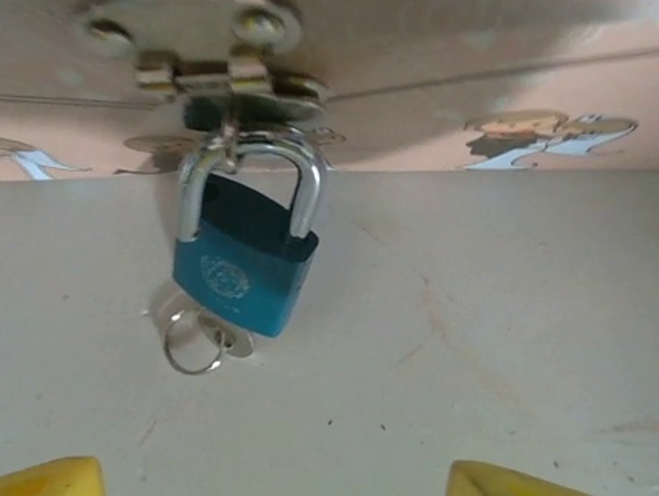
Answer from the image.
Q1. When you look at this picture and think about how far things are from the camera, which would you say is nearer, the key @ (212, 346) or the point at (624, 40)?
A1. The point at (624, 40), it seems.

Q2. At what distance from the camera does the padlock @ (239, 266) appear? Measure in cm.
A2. Depth: 10.2 cm.

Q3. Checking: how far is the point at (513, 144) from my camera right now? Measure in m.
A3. Close to 0.107 m.

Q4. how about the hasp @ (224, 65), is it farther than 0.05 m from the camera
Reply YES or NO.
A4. YES.

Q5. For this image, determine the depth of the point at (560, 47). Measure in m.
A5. Estimated at 0.068 m.

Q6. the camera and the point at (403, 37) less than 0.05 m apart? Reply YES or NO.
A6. NO.

